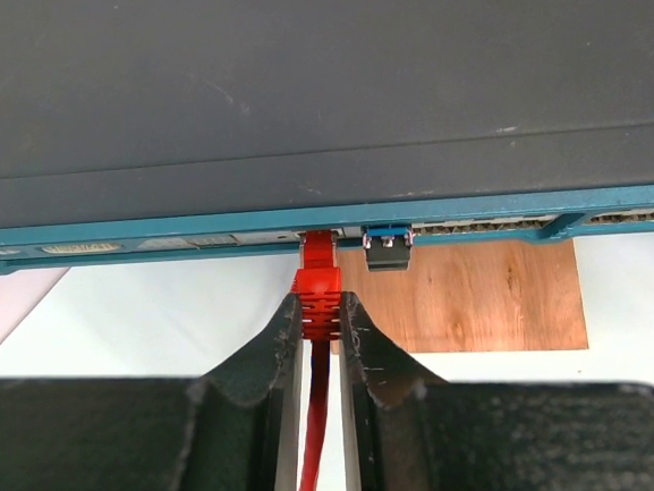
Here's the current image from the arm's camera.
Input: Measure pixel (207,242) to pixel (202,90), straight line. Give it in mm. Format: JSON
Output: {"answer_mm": 48}
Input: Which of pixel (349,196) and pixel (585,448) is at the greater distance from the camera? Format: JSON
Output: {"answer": "pixel (349,196)"}
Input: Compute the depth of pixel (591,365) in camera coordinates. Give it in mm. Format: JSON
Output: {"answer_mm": 375}
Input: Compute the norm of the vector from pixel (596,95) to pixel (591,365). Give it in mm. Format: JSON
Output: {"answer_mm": 335}
